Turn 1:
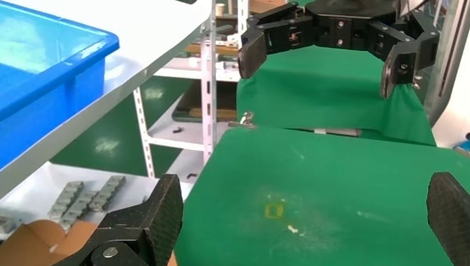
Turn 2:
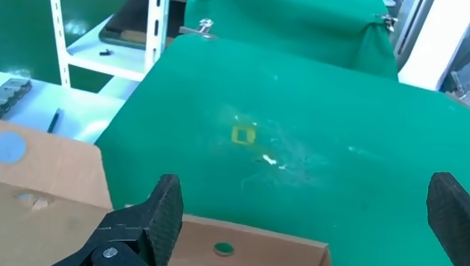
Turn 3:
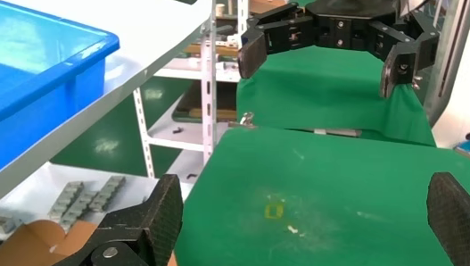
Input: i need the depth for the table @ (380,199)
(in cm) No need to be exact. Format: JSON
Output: {"value_cm": 68}
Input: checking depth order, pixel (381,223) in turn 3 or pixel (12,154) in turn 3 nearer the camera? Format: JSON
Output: {"value": "pixel (12,154) in turn 3"}
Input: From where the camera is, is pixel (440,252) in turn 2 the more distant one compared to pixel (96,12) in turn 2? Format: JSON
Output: {"value": false}
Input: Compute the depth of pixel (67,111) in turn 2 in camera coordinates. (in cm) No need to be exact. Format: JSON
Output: {"value_cm": 69}
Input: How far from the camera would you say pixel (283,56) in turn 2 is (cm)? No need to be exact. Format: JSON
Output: {"value_cm": 72}
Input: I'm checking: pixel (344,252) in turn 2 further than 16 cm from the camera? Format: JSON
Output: {"value": true}
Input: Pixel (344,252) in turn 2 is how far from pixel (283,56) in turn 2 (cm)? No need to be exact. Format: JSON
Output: {"value_cm": 44}
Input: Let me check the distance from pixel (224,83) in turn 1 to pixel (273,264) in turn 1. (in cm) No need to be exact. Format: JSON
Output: {"value_cm": 126}
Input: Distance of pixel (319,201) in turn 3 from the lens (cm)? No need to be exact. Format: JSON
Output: {"value_cm": 69}
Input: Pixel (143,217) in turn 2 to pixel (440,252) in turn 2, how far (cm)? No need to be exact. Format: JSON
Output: {"value_cm": 38}
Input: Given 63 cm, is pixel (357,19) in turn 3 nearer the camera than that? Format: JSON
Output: {"value": true}
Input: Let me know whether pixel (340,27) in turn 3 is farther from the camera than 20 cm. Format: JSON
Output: {"value": true}
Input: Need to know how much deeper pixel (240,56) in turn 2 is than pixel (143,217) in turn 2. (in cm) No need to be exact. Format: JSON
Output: {"value_cm": 56}
